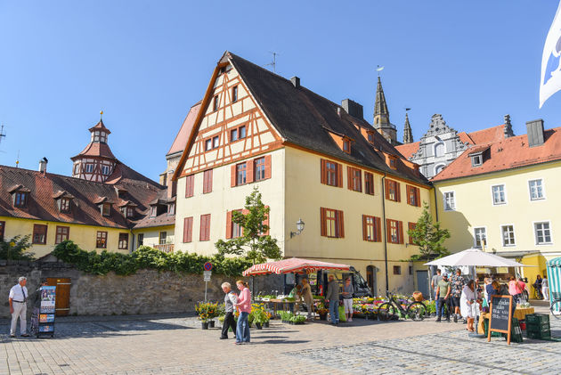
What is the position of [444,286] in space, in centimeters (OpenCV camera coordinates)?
(567, 341, 1559)

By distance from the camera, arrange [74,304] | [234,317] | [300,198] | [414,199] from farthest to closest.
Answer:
1. [414,199]
2. [300,198]
3. [74,304]
4. [234,317]

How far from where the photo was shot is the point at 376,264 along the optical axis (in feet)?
90.1

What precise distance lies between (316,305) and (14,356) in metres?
11.3

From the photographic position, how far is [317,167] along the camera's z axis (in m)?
24.7

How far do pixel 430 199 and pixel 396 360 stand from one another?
2714 centimetres

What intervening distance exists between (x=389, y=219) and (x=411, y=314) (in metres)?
13.1

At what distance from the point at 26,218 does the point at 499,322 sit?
3131 centimetres

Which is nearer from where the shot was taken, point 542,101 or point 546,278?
point 542,101

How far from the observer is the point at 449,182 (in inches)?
1308

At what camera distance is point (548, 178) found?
28.3m

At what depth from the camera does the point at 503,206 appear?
30109 millimetres

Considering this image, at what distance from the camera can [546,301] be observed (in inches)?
1011

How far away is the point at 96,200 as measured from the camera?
125 feet

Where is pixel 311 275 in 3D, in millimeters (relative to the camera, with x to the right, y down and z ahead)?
(1378, 3955, 20250)

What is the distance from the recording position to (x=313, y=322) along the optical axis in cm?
1634

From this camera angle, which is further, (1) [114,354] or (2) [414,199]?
(2) [414,199]

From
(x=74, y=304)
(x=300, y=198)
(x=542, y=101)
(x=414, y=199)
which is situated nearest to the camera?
(x=542, y=101)

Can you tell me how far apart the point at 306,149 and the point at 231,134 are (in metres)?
5.29

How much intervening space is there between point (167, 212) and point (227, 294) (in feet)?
85.2

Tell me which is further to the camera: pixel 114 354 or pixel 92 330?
pixel 92 330

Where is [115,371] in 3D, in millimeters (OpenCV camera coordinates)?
(-2802, 3127, 7656)

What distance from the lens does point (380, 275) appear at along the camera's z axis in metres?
27.7
